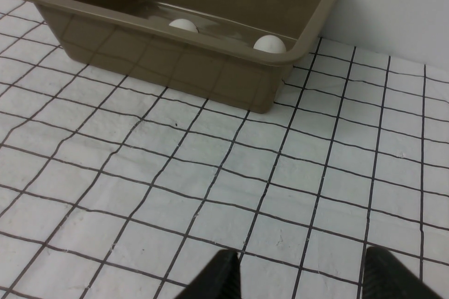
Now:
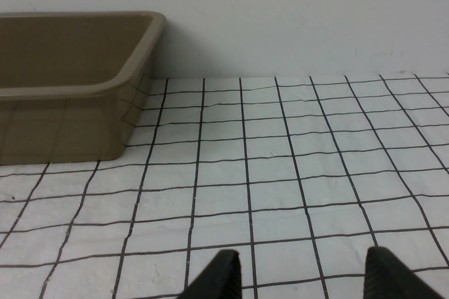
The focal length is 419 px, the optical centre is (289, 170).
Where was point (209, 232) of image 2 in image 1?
[329, 216]
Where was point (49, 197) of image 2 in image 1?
[205, 134]
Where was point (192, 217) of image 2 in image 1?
[318, 196]
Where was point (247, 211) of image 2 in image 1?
[366, 207]
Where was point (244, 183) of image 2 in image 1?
[369, 177]
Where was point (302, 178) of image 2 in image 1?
[425, 191]
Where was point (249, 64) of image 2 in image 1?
[404, 45]
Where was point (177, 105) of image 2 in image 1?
[324, 70]
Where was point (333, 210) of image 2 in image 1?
[447, 236]
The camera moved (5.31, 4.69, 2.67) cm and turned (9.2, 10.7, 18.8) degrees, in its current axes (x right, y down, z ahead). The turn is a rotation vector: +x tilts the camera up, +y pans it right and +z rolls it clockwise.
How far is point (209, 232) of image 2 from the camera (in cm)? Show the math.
Match in image 1: (329, 216)
Lens distortion: small
Corrected for the turn = (329, 216) rotated by (-9.2, -10.7, -18.8) degrees = (276, 282)
Parallax in x = 276 - 209 = 67 px
Pixels from centre = 276 - 289 = -13 px
Depth = (focal length * move right - pixels from centre * move ahead) / parallax = (419 * 5.31 - (-13) * 2.67) / 67 = (2224.89 - (-34.71)) / 67 = 2259.6 / 67 = 33.7 cm
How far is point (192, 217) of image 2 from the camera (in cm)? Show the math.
Match in image 1: (318, 196)
Lens distortion: small
Corrected for the turn = (318, 196) rotated by (-9.2, -10.7, -18.8) degrees = (259, 266)
Parallax in x = 259 - 192 = 67 px
Pixels from centre = 259 - 289 = -30 px
Depth = (focal length * move right - pixels from centre * move ahead) / parallax = (419 * 5.31 - (-30) * 2.67) / 67 = (2224.89 - (-80.1)) / 67 = 2304.99 / 67 = 34.4 cm
